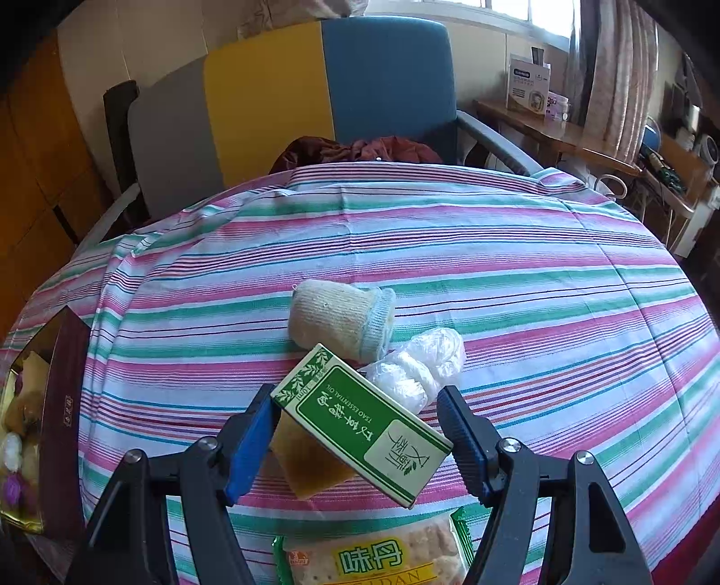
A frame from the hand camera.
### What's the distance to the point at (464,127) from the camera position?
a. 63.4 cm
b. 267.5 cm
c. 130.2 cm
a.

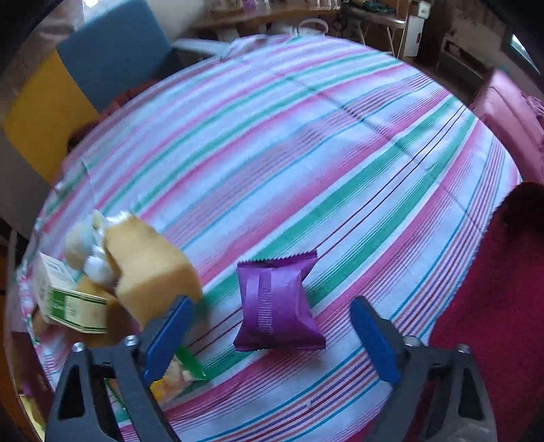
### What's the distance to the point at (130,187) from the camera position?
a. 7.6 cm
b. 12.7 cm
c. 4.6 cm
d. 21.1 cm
d.

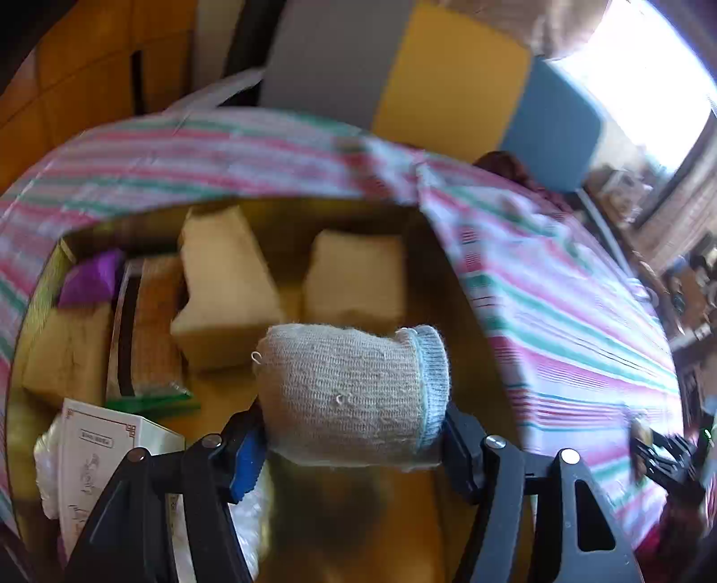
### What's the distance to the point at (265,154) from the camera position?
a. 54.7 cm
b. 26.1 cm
b.

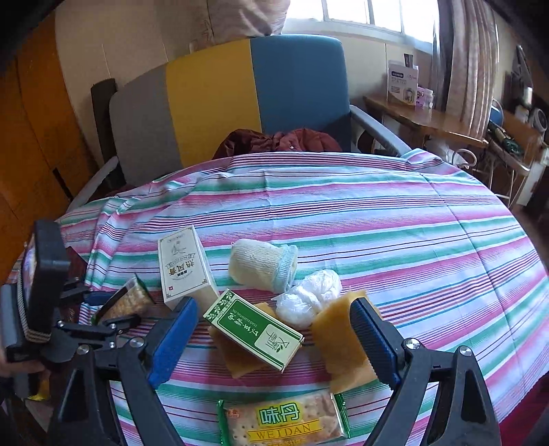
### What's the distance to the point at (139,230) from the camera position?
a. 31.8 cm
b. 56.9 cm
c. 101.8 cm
a.

